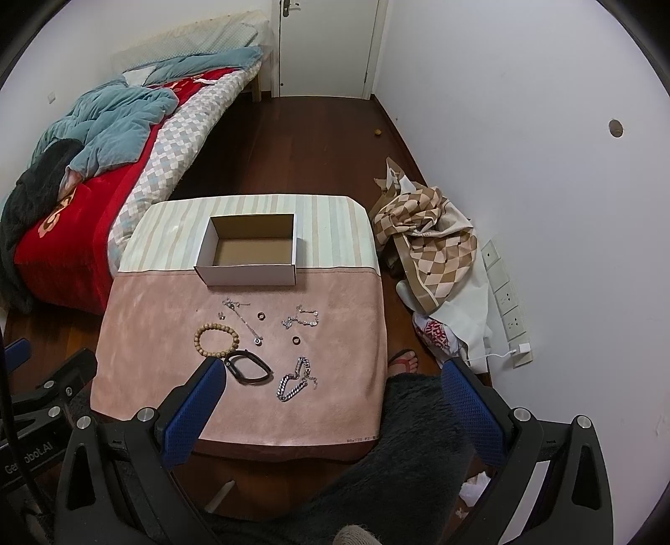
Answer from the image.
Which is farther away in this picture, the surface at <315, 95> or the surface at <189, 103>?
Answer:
When the surface at <315, 95> and the surface at <189, 103> are compared by camera distance, the farther is the surface at <315, 95>.
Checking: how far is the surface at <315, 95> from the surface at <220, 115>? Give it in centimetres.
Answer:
The surface at <315, 95> and the surface at <220, 115> sit about 144.3 cm from each other.
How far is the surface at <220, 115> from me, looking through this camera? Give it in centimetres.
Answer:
Seen from the camera, the surface at <220, 115> lies at a depth of 96.7 cm.
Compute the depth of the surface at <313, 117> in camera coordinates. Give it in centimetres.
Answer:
The surface at <313, 117> has a depth from the camera of 171.3 cm.
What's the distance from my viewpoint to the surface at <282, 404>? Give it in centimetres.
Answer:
In this image, the depth of the surface at <282, 404> is roughly 37.6 cm.
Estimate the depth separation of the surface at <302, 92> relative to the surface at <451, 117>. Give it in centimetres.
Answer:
The surface at <302, 92> sits deeper in the scene than the surface at <451, 117>, by 101.3 cm.
